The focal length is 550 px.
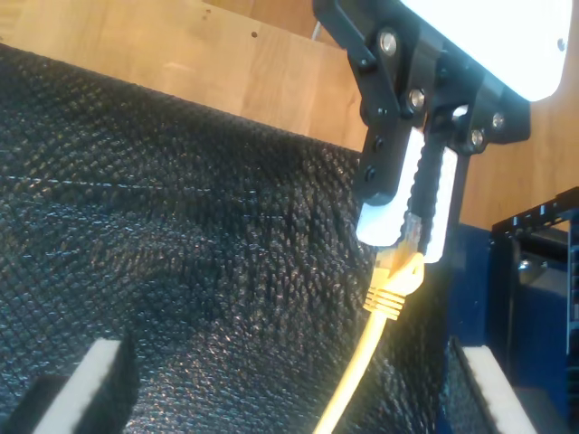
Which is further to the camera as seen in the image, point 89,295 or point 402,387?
point 402,387

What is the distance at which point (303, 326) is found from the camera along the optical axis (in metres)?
0.531

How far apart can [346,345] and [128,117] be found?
0.302 m

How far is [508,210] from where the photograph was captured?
1.768 m

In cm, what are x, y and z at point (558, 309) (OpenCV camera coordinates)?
(30.2, 10.9, 63.9)

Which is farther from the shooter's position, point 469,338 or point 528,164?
point 528,164

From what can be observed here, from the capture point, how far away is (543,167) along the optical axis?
6.073 feet

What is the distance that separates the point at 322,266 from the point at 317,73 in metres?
0.291

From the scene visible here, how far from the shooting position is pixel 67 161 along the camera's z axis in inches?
19.44

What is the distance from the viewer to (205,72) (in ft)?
2.200

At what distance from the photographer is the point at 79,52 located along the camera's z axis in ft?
2.059

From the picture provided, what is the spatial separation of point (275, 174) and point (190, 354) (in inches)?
7.50

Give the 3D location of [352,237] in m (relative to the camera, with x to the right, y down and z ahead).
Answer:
(0.058, 0.023, 0.564)

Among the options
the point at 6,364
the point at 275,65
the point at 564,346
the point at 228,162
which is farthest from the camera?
the point at 275,65

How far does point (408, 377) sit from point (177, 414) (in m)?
0.227

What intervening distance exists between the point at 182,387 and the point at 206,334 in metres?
0.049

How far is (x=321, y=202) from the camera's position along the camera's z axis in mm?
561

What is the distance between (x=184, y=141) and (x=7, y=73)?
164 mm

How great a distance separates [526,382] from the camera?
0.595 meters

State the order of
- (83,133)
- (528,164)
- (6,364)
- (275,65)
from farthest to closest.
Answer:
(528,164) > (275,65) > (83,133) > (6,364)

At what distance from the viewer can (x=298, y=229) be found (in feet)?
1.793

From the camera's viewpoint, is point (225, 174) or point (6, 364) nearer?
point (6, 364)

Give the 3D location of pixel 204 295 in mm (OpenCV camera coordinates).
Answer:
(-84, 74, 508)
